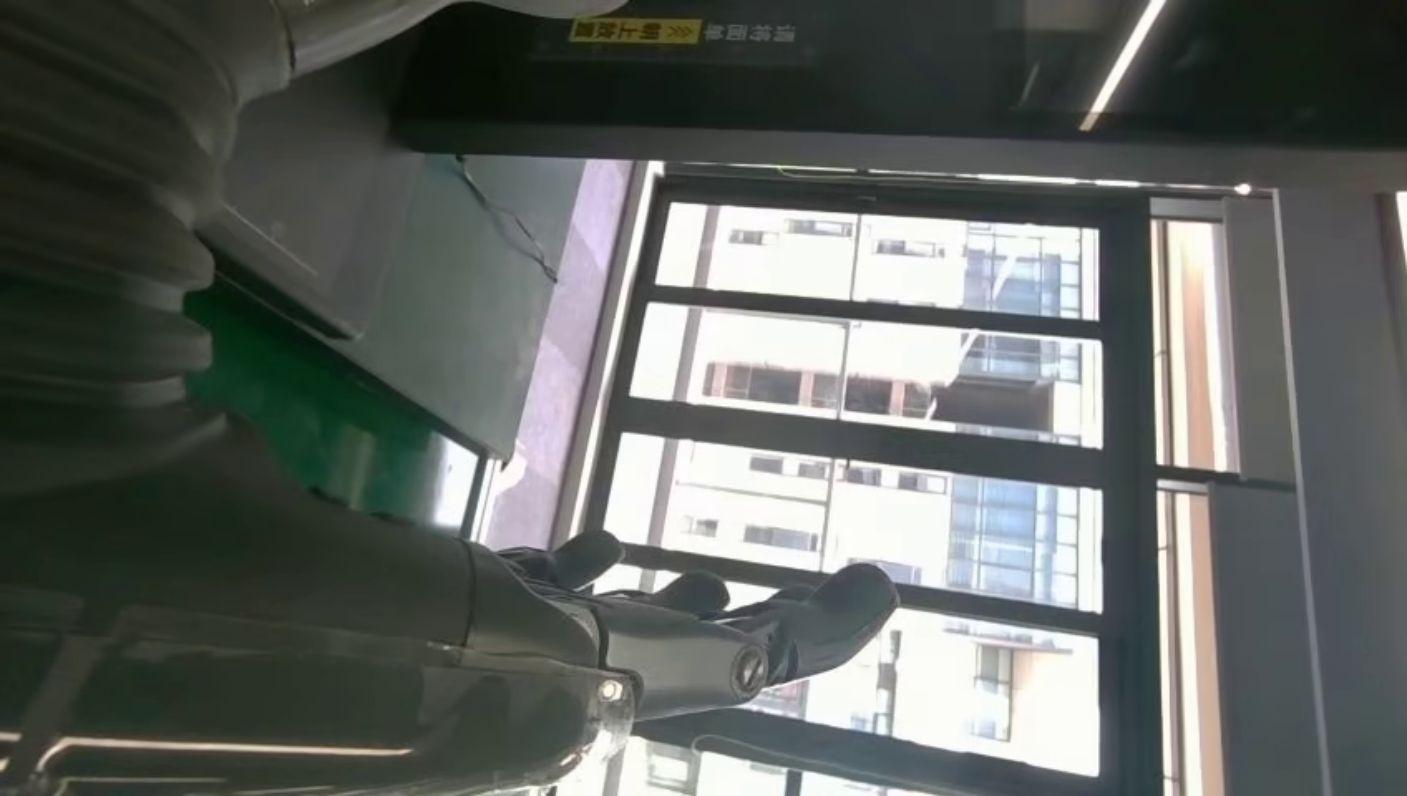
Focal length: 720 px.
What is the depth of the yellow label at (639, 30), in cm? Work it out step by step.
True size ≈ 9.2 cm
Edge pixels: (571, 29), (701, 32)
Size in pixels = sqrt((701 - 571)^2 + (32 - 29)^2) = 130 px
Depth = focal length * true size / size in pixels = 720 * 9.2 / 130 = 51.0 cm
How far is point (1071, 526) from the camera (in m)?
2.771
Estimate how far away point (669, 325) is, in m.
3.423
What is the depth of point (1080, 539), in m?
2.749
